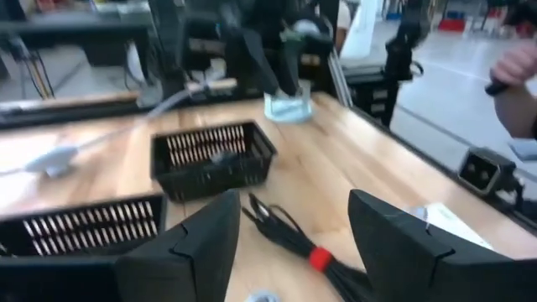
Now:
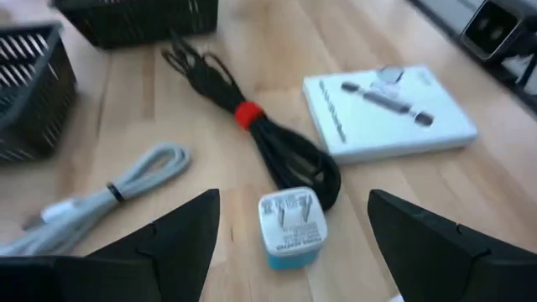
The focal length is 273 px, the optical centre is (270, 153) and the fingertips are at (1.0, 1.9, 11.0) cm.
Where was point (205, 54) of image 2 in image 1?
[270, 205]
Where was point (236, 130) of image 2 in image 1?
[310, 273]
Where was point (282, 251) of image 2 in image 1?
out of view
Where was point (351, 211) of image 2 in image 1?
out of view
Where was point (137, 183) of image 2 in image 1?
out of view
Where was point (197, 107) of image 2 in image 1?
[270, 253]
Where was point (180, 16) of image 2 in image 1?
[236, 175]
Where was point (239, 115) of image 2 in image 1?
[313, 260]
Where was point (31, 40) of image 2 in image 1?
[140, 207]
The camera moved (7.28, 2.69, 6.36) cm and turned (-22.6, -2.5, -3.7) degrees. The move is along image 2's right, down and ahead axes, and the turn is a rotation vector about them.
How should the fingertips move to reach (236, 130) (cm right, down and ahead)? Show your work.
Match in image 1: (310, 273)
Lens distortion: small
Without the rotation = (310, 273) rotated by (22.6, 2.5, 3.7) degrees = (314, 161)
Disparity in x = 314 - 236 = 78 px
Pixels from centre = 314 - 270 = 44 px
Depth = (focal length * move right - pixels from centre * move ahead) / disparity = (273 * 7.28 - 44 * 6.36) / 78 = (1987.44 - 279.84) / 78 = 1707.6 / 78 = 21.9 cm
Right of the camera = (x - centre x) * depth / focal length = (236 - 270) * 21.9 / 273 = -2.7 cm
Down from the camera = (y - centre y) * depth / focal length = (130 - 153) * 21.9 / 273 = -1.8 cm
Offset = (right, down, depth) - fingertips = (-2.7, -1.8, 21.9) - (1.0, 1.9, 11.0) = (-3.7, -3.7, 10.9) cm
Between the fingers? no
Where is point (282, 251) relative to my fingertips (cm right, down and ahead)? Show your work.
Match in image 1: out of view, so can't triangulate
Depth: about 13.5 cm
Right of the camera = (x - centre x) * depth / focal length = (282 - 270) * 13.5 / 273 = 0.6 cm
Down from the camera = (y - centre y) * depth / focal length = (251 - 153) * 13.5 / 273 = 4.8 cm
Offset = (right, down, depth) - fingertips = (0.6, 4.8, 13.5) - (1.0, 1.9, 11.0) = (-0.4, 2.9, 2.5) cm
Between the fingers? no
